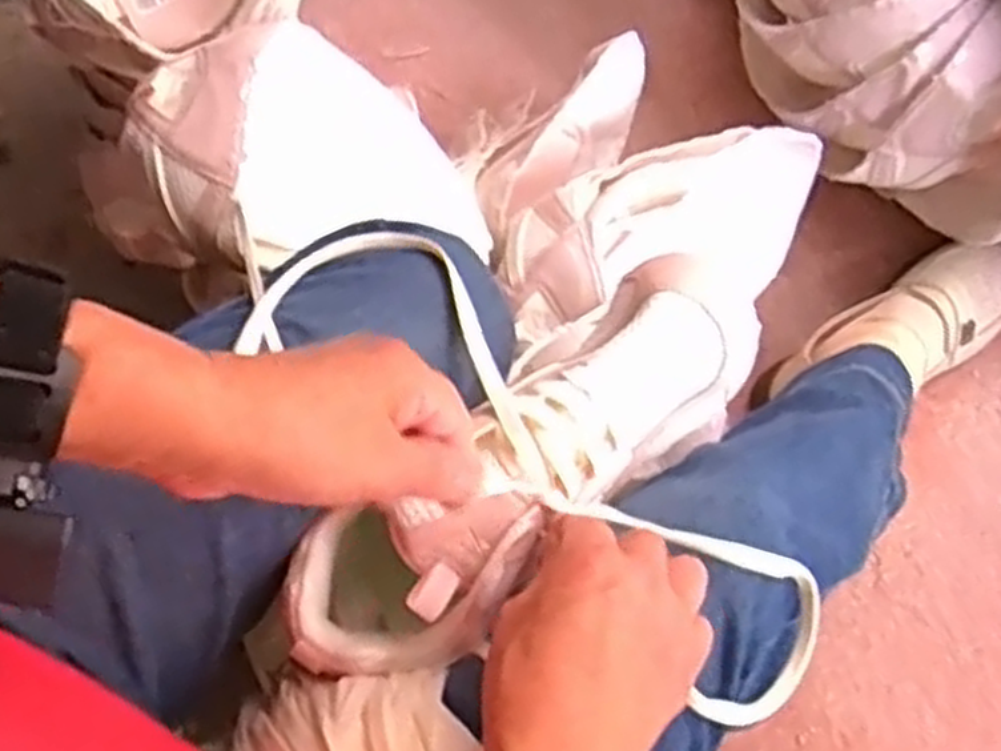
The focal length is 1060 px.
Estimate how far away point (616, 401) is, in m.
0.43
